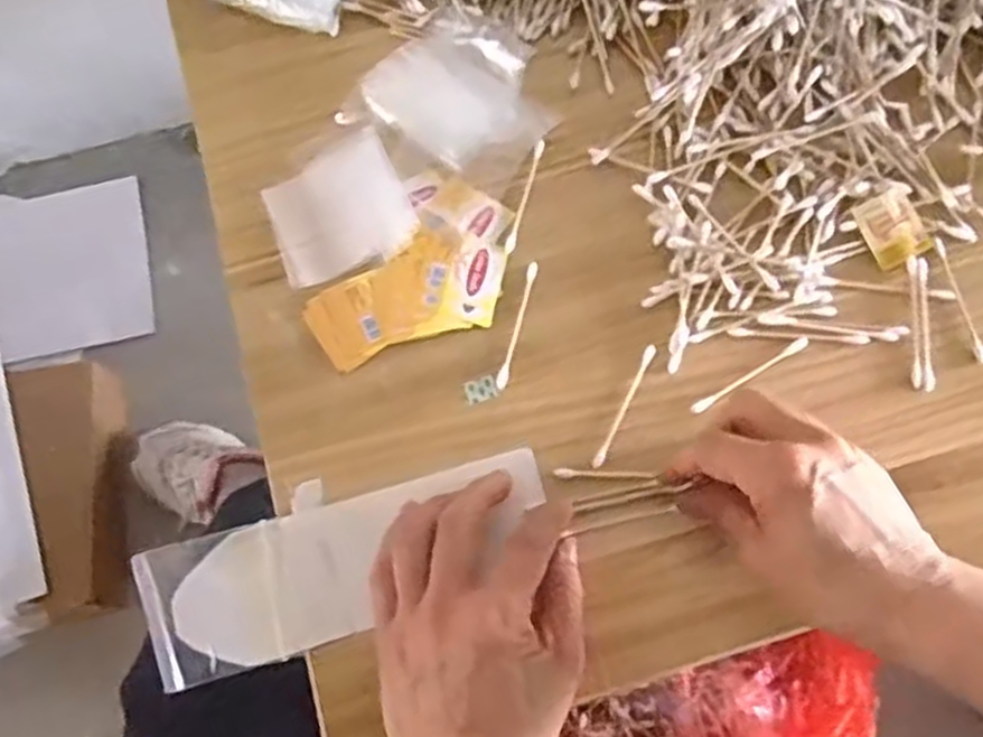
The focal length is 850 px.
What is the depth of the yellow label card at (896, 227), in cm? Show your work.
Edge pixels: (871, 197), (905, 262)
Actual size ≈ 4.2 cm
Size in the image = √((905 − 871)² + (262 − 197)²) = 73 px
Distance = focal length × actual size ÷ size in the image = 850 × 4.2 ÷ 73 = 48.9 cm
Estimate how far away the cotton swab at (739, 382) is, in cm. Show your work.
Edge pixels: (692, 411), (808, 339)
Actual size ≈ 7.5 cm
Size in the image = √((808 − 692)² + (411 − 339)²) = 137 px
Distance = focal length × actual size ÷ size in the image = 850 × 7.5 ÷ 137 = 46.5 cm
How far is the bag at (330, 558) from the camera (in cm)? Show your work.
Edge pixels: (147, 627), (541, 479)
Actual size ≈ 21.3 cm
Size in the image = √((541 − 147)² + (627 − 479)²) = 421 px
Distance = focal length × actual size ÷ size in the image = 850 × 21.3 ÷ 421 = 43.0 cm
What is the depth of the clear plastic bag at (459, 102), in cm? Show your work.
Edge pixels: (405, 140), (528, 48)
Actual size ≈ 9.3 cm
Size in the image = √((528 − 405)² + (140 − 48)²) = 154 px
Distance = focal length × actual size ÷ size in the image = 850 × 9.3 ÷ 154 = 51.3 cm
